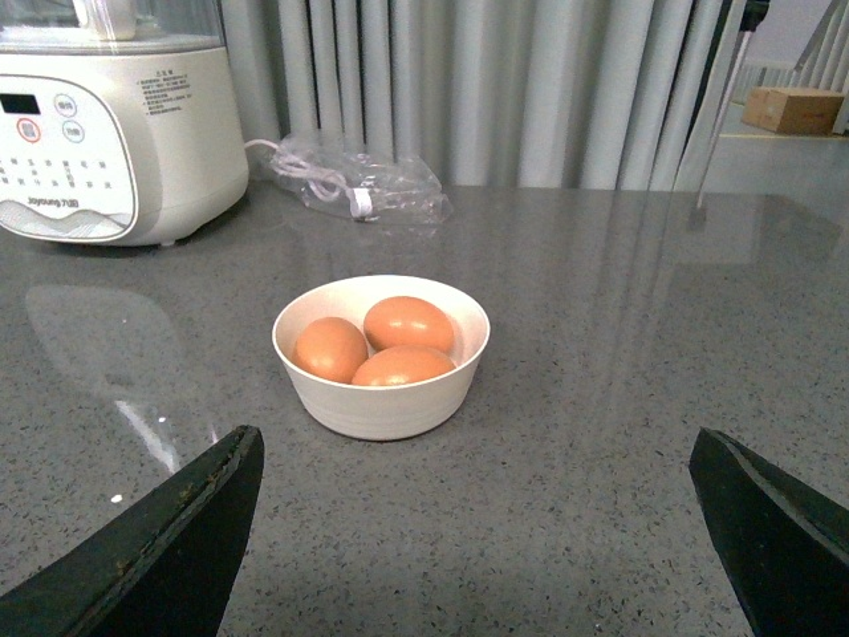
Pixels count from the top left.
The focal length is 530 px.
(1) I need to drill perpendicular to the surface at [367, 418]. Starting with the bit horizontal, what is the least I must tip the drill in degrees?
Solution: 17 degrees
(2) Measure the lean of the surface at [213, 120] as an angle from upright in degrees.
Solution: 1 degree
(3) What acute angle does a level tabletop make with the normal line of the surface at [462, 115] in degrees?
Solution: 4 degrees
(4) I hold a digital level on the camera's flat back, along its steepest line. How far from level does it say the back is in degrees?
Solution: 61 degrees
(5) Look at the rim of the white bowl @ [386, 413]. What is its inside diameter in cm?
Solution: 11 cm
